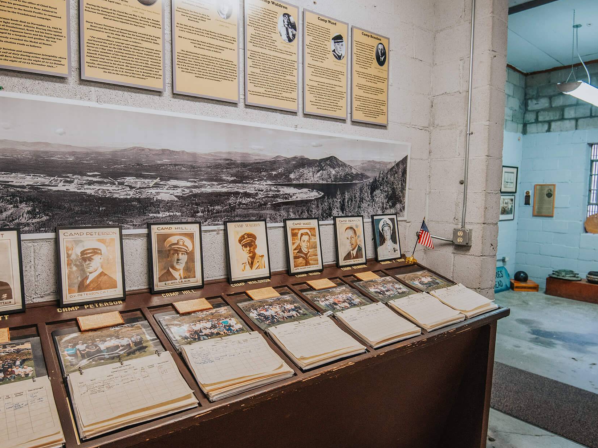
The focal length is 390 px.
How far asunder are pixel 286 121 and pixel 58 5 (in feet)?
3.30

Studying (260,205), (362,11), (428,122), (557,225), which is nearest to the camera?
(260,205)

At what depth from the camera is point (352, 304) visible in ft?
5.60

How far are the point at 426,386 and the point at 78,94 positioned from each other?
195cm

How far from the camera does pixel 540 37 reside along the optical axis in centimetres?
497

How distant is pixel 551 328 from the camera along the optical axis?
4.51 m

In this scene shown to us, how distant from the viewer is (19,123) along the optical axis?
137cm

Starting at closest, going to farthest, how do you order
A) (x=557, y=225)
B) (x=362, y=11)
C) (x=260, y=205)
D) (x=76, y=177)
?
1. (x=76, y=177)
2. (x=260, y=205)
3. (x=362, y=11)
4. (x=557, y=225)

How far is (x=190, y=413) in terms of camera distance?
102 centimetres

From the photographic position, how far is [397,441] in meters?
1.91

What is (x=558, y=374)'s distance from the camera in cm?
332

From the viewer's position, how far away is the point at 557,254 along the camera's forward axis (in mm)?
6221

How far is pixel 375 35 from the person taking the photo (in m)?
2.36

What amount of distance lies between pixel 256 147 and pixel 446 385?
5.04 ft

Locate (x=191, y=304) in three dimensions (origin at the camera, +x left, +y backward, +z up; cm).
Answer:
(41, -150, -31)

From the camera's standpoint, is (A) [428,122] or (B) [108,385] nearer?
(B) [108,385]

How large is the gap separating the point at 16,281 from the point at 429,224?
7.74 feet

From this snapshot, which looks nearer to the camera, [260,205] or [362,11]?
[260,205]

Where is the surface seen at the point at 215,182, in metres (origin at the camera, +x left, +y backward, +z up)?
(0.37, -1.78, 0.18)

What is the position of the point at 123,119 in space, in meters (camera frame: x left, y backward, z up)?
(0.67, -1.55, 0.40)

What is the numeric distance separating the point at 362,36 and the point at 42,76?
1.64m

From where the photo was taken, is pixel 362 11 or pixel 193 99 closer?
pixel 193 99

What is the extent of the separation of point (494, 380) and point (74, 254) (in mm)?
3216
